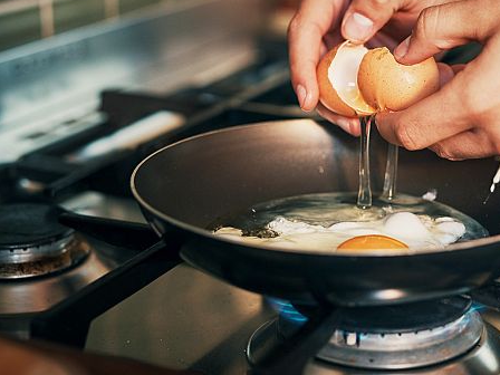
Which object is physically larger, the burner cap @ (401, 316) or the frying egg in pan @ (357, 234)? Tell me briefly.
=> It'd be the frying egg in pan.
What's the biggest dimension of the cracked eggshell @ (342, 80)? Tell me briefly.
=> Roughly 4.3 cm at its longest.
The brown eggshell @ (395, 80), length end to end? Tell me briefly.
=> around 4.8 cm
